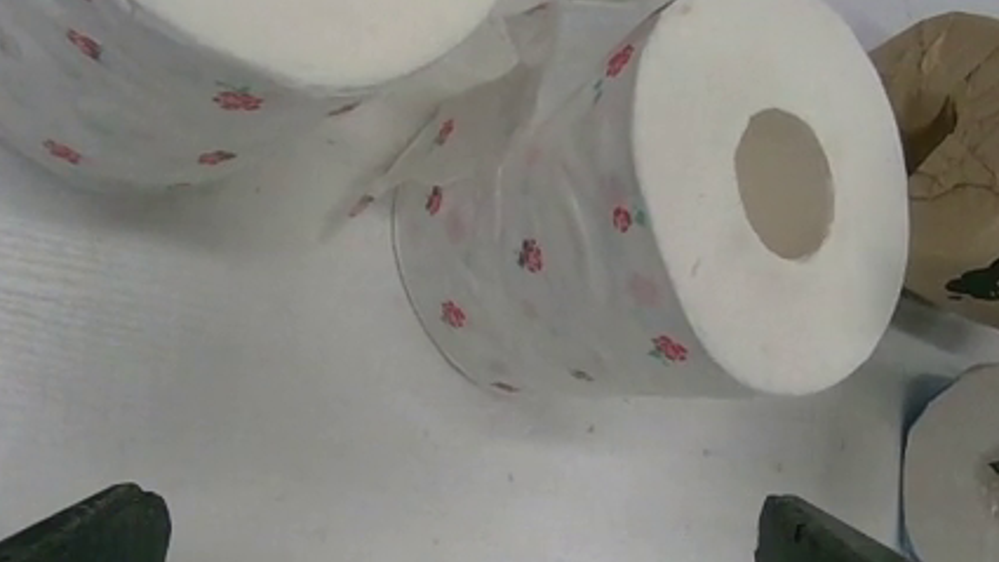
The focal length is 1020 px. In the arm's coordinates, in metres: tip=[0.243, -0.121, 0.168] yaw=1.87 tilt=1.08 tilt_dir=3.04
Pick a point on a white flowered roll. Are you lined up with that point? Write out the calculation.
White flowered roll: at (652, 243)
Spot straight below the gripper: (134, 485)
Error right in the picture ≈ 0.084 m
Error up in the picture ≈ 0.058 m
Picture right, in the arm's axes = (cos(yaw), sin(yaw)) = (cos(1.87), sin(1.87)) = (-0.295, 0.956)
Picture up, in the arm's axes = (-sin(yaw), cos(yaw)) = (-0.956, -0.295)
Move = error right · picture right + error up · picture up = 0.084 · (-0.295, 0.956) + 0.058 · (-0.956, -0.295) = (-0.080, 0.063) m
Goal = tip + move = (0.243, -0.121) + (-0.080, 0.063) = (0.163, -0.058) m
Distance to move = √((-0.080)² + 0.063²) = 0.102 m
Lined up (within 0.02 m)? 0.102 ≥ 0.02, so no
